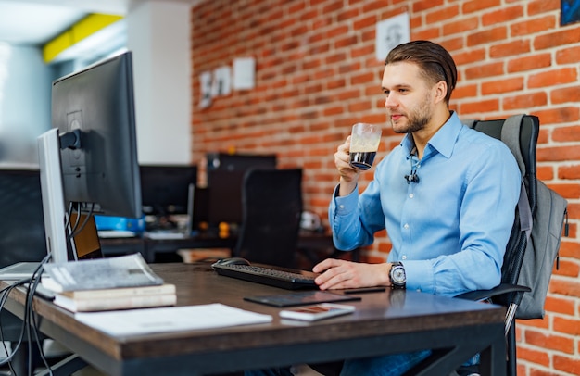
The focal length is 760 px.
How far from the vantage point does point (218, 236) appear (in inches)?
156

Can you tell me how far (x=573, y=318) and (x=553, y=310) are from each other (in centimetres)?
10

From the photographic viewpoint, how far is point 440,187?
2066mm

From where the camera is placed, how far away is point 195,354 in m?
1.17

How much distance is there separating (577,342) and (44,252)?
2038 mm

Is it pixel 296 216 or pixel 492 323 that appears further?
pixel 296 216

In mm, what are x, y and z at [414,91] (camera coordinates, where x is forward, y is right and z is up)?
(2178, 357, 278)

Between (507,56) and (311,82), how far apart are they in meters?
1.68

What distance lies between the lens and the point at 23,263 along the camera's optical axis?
7.23 feet

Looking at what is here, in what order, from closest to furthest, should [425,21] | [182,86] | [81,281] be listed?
[81,281] → [425,21] → [182,86]

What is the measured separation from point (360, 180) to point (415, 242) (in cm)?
204

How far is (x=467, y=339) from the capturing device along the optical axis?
1438 mm

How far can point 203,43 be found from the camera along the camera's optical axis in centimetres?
626

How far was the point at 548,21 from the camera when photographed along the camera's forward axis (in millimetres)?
2979

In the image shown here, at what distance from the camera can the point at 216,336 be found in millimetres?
1181

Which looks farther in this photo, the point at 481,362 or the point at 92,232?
the point at 92,232

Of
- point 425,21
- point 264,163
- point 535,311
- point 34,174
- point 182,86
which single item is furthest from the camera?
point 182,86

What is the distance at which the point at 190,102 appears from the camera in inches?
257

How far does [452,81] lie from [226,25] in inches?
151

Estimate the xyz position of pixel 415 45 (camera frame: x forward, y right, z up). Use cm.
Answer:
(218, 36, 41)

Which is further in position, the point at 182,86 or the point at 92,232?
the point at 182,86

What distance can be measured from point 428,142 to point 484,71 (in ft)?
4.37

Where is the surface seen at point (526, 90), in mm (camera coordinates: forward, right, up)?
(3096, 965, 398)
